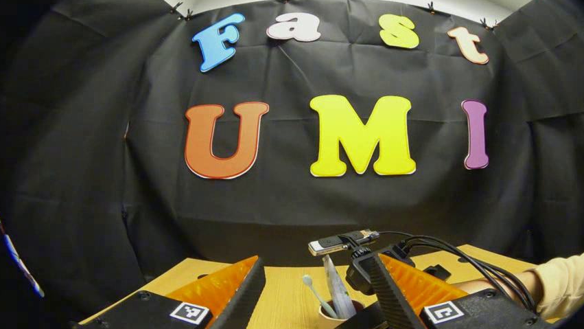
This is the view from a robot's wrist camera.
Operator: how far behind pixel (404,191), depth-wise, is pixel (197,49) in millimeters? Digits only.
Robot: 97
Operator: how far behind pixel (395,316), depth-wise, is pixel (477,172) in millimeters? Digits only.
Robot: 504
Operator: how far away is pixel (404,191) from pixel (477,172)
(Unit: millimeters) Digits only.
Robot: 317
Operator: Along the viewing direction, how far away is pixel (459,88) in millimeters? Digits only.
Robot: 609
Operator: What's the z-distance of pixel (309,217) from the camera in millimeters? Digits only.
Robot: 616
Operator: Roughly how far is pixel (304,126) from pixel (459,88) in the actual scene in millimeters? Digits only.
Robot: 626
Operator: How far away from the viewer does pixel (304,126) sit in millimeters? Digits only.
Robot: 656
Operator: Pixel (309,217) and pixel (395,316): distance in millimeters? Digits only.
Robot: 553
